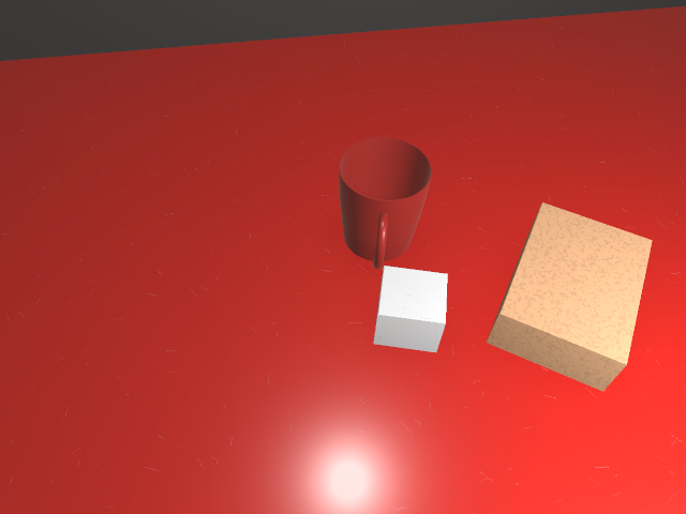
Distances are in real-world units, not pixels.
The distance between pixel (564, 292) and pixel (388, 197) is 23.4 centimetres.
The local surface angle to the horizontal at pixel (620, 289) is 0°.
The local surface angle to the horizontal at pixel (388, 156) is 87°.
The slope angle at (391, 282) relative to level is 0°.
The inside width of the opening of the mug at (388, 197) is 9.6 centimetres.
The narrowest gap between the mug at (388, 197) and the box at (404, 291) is 0.7 centimetres.
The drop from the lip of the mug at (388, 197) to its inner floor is 10.9 centimetres.
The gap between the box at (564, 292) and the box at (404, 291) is 5.2 centimetres.
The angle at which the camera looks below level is 52°.
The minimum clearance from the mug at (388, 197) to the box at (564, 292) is 11.6 centimetres.
